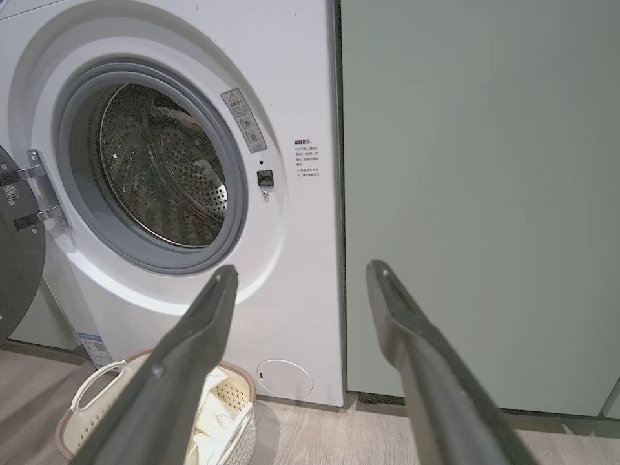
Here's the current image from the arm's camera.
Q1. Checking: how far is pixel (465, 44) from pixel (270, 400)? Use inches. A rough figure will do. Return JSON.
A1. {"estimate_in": 27}

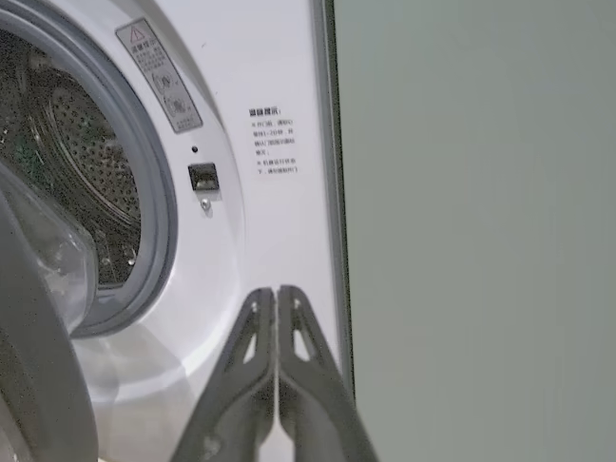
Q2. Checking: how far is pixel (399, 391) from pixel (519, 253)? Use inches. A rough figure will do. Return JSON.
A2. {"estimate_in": 6}

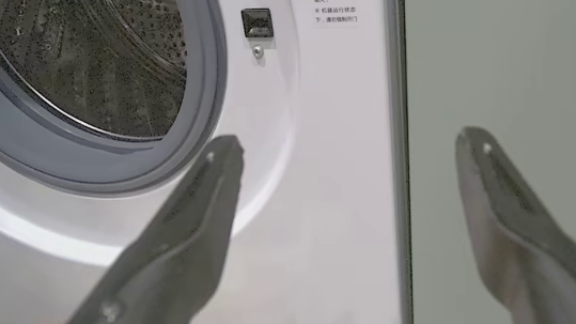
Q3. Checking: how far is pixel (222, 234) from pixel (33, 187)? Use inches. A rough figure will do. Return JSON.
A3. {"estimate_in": 21}

